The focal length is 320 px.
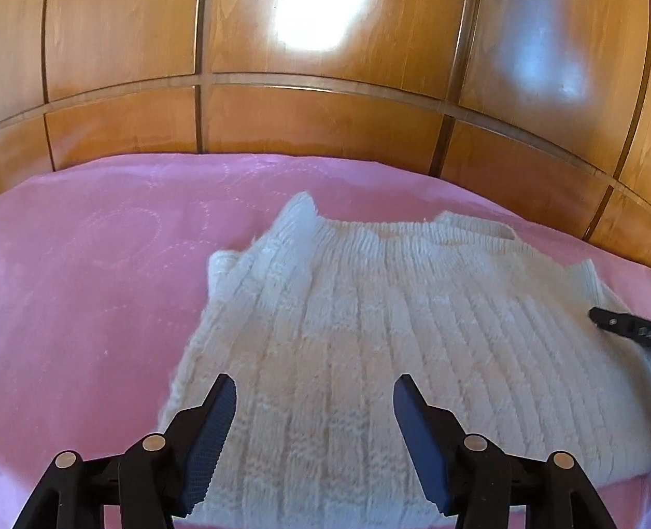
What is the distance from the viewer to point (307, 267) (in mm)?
231

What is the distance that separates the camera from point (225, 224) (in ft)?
1.003

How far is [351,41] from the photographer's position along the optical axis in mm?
363

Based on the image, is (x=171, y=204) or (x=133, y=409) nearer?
(x=133, y=409)

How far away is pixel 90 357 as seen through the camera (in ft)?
0.546

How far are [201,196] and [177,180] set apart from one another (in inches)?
2.52

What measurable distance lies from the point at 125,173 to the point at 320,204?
292mm

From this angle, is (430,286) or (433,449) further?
(430,286)

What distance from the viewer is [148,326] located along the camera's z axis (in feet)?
0.642

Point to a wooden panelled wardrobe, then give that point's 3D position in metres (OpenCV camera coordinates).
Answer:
(315, 111), at (-0.012, -0.224, 0.432)

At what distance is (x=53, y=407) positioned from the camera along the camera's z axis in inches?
5.13

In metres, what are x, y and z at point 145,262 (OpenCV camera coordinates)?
(-0.155, -0.005, 0.248)

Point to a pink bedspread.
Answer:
(29, 318)

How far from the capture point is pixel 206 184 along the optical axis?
371mm

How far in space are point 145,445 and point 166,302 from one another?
0.562 feet

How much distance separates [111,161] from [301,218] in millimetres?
394

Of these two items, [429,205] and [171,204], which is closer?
[171,204]

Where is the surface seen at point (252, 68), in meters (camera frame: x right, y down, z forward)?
(-0.099, -0.282, 0.388)

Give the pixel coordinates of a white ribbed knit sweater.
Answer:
(368,350)

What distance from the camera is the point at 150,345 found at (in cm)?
18.4
